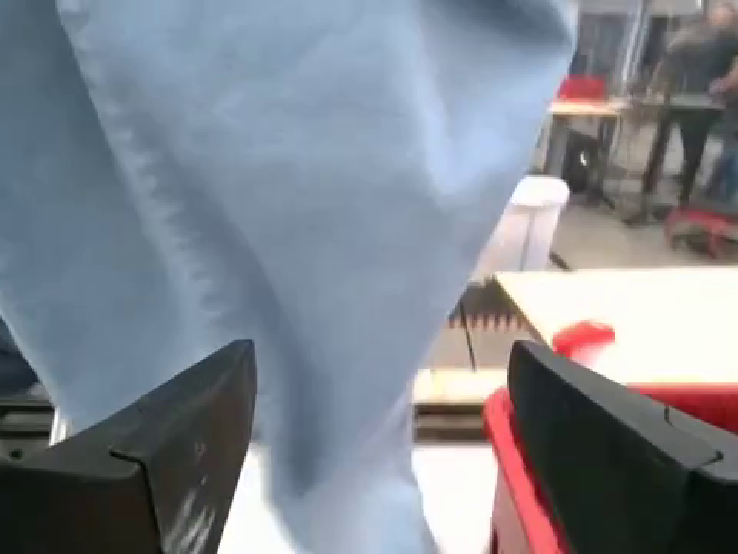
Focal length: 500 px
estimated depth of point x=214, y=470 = 0.078 meters
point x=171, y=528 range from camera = 0.063 meters
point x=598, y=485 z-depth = 0.077 meters
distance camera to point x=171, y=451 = 0.062 meters
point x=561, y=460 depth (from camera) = 0.086 meters
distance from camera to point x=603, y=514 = 0.076 meters
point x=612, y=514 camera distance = 0.074 meters
